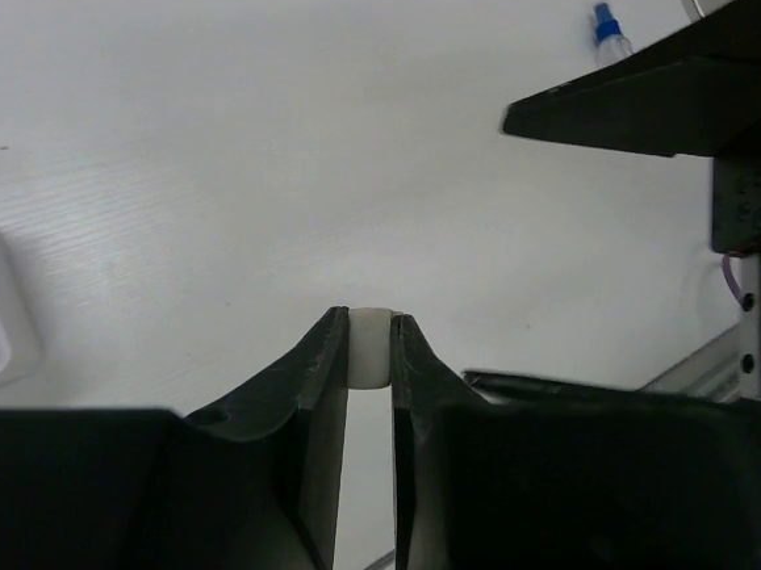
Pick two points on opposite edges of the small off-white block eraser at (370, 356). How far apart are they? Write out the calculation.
Actual size ≈ 2.3 cm
Opposite edges: (370, 389), (372, 309)
Size in pixels = √((372 − 370)² + (389 − 309)²) = 80 px
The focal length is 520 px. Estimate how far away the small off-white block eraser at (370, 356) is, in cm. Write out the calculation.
Depth = focal length × actual size / size in pixels = 520 × 2.3 / 80 = 14.9 cm
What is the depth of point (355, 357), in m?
0.145
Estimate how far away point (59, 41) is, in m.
0.322
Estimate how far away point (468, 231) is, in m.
0.409
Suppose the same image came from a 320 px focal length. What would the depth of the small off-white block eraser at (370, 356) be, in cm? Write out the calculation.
Depth = focal length × actual size / size in pixels = 320 × 2.3 / 80 = 9.2 cm
